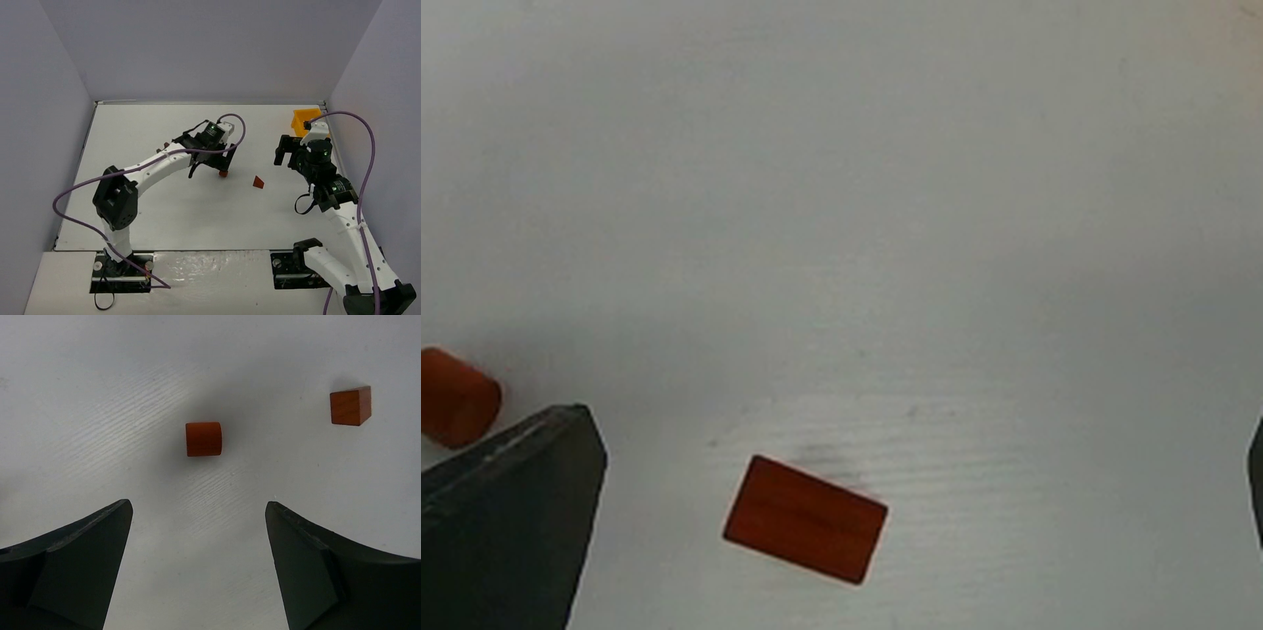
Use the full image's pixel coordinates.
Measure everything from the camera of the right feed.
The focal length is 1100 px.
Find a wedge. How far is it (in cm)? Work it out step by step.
Pixel: (805, 520)
Opposite edges: (791, 561), (822, 479)
Size in pixels = √((822 − 791)² + (561 − 479)²) = 88 px
Real size ≈ 2.9 cm
Depth = focal length × real size ÷ size in pixels = 1100 × 2.9 ÷ 88 = 36.2 cm
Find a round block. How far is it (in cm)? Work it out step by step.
Pixel: (444, 396)
Opposite edges: (421, 436), (467, 362)
Size in pixels = √((467 − 421)² + (436 − 362)²) = 87 px
Real size ≈ 3.0 cm
Depth = focal length × real size ÷ size in pixels = 1100 × 3.0 ÷ 87 = 37.9 cm
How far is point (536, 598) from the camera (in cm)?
12.7
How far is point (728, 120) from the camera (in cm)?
44.0
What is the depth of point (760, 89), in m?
0.44
